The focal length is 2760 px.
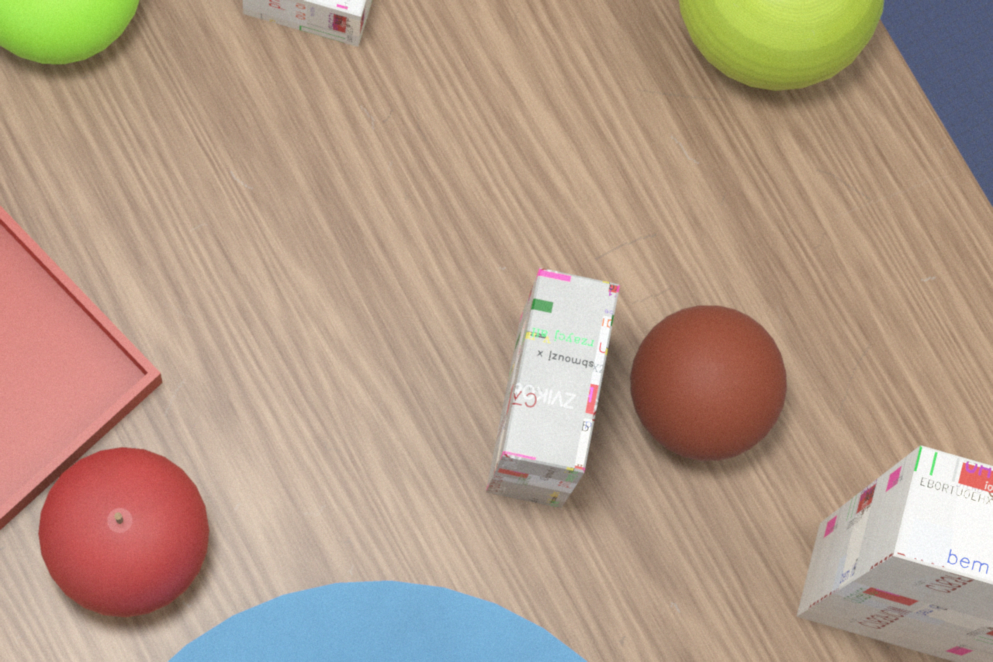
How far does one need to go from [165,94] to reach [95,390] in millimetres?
117

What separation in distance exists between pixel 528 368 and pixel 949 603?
162 millimetres

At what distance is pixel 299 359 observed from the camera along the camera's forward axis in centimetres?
101.9

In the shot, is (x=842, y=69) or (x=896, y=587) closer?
(x=896, y=587)

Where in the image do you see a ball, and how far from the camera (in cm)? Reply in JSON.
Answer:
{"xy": [708, 382], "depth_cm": 97.2}

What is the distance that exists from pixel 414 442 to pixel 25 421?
5.60 inches

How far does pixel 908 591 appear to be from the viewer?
903 mm

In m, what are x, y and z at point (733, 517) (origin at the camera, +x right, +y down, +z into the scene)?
(0.088, 0.069, 1.019)

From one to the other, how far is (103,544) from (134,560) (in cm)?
1.2

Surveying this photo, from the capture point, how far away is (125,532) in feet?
3.103

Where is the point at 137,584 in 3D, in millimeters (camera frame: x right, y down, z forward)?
(-124, 88, 950)

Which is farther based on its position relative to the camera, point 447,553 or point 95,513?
point 447,553

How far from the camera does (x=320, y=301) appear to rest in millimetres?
1025

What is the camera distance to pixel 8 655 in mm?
988

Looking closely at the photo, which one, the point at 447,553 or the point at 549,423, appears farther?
the point at 447,553

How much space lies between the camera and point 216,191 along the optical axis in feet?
3.382

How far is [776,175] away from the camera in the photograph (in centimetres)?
104.9

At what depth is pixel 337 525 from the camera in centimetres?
100.7
